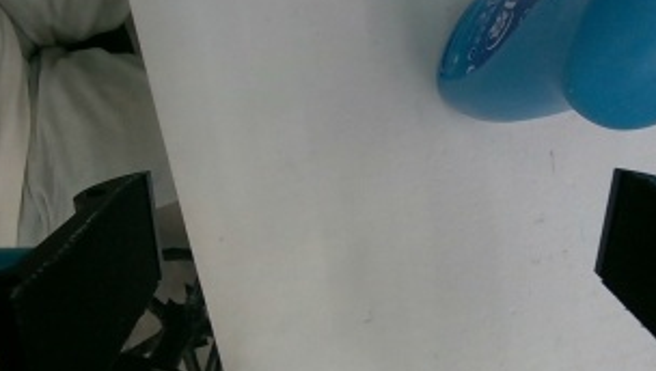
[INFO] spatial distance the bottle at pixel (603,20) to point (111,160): 36.7 centimetres.
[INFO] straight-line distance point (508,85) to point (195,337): 81.9 centimetres.
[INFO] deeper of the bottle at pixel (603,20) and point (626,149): Point (626,149).
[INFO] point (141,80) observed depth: 40.8 centimetres.
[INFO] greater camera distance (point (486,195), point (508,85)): Point (486,195).
